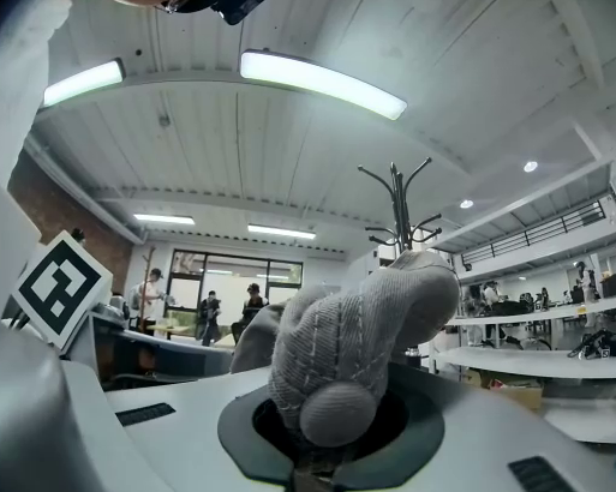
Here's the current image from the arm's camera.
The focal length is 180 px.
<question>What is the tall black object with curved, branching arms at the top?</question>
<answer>A coat rack.</answer>
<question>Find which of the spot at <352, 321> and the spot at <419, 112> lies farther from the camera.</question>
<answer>spot at <419, 112></answer>
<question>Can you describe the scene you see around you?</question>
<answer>I'm in a large indoor workspace with a high white ceiling and a brick wall on the left. A grey, ribbed fabric-covered object sits in front of me in a dark ring on a pale surface. Several people are in the background near the windows, and there are white shelves on the right.</answer>
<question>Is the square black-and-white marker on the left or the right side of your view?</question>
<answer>It is on the left side.</answer>
